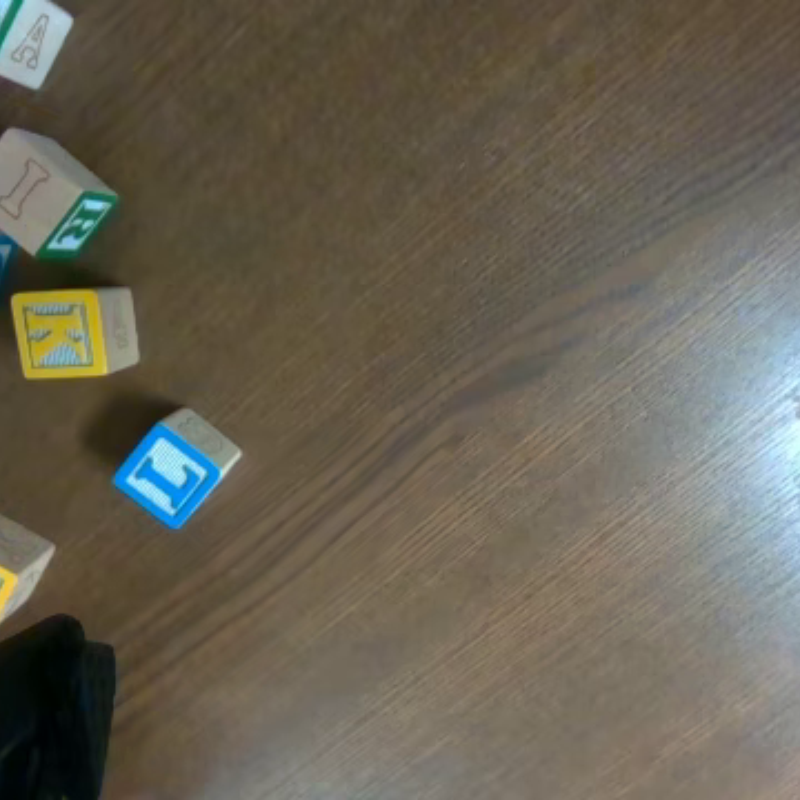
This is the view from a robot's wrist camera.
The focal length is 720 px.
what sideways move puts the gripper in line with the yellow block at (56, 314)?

13.9 cm left

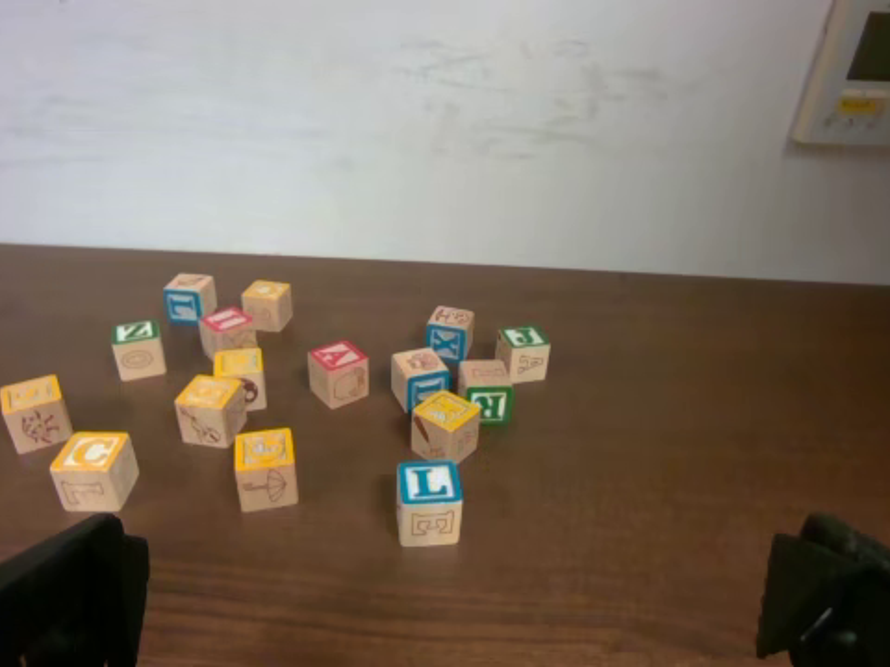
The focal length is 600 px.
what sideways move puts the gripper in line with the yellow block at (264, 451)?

8.8 cm left

